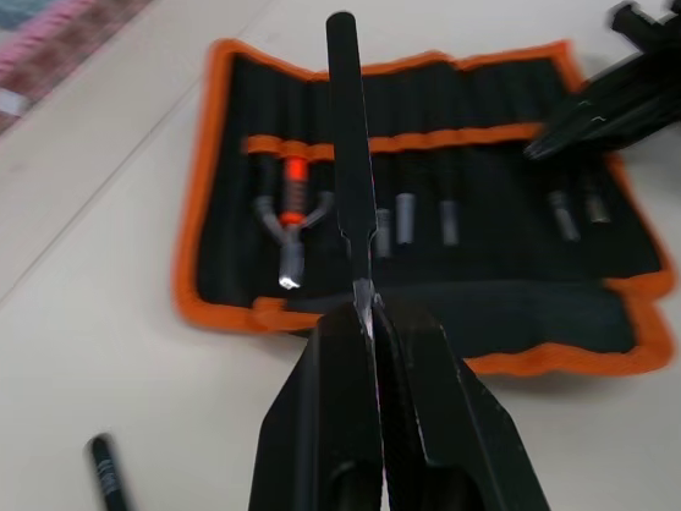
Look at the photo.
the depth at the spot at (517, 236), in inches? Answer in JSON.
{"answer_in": 8.5}
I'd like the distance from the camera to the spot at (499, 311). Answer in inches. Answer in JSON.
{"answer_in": 7.2}
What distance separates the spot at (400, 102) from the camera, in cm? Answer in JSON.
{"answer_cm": 27.0}
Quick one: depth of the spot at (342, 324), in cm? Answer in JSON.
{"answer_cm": 8.1}
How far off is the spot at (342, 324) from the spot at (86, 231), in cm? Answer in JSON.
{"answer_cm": 21.5}
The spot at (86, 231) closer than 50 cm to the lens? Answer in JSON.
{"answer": true}
